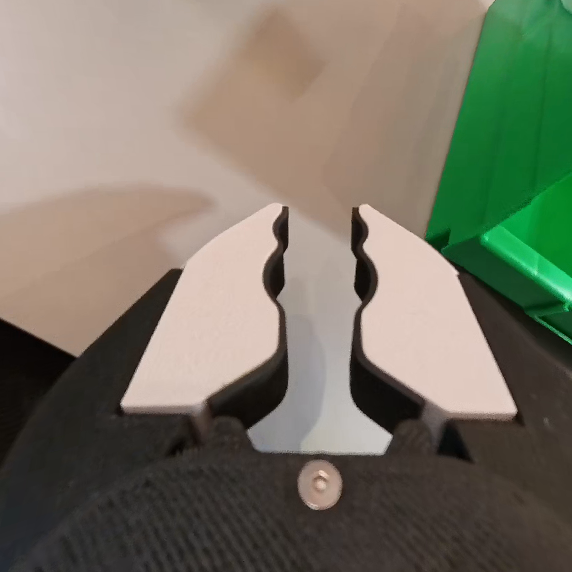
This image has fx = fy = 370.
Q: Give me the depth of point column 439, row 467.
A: 2.2 in
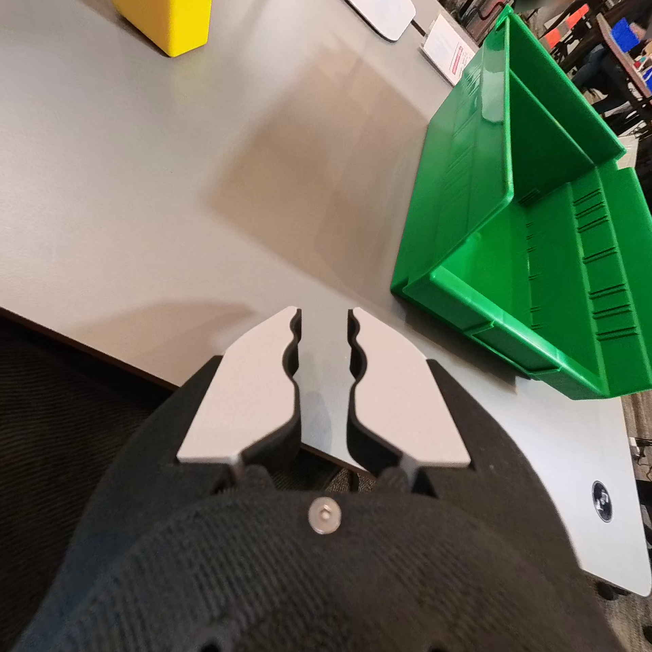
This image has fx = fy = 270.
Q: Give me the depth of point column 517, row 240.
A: 13.5 in
